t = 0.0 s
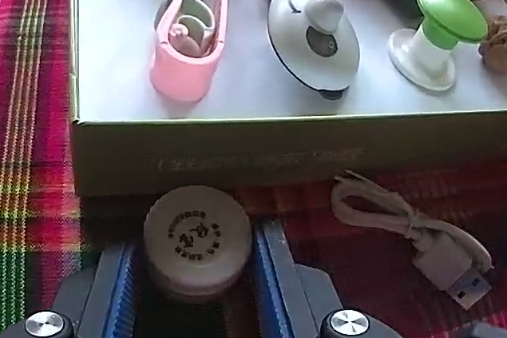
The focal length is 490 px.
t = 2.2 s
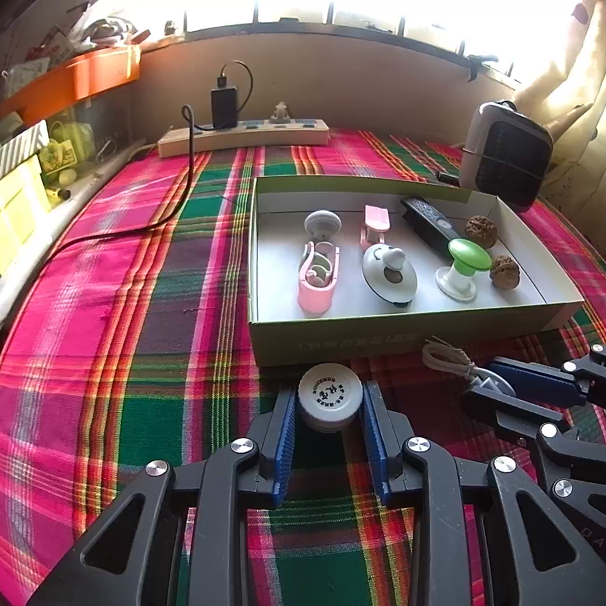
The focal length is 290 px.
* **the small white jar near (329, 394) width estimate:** 2.5 cm
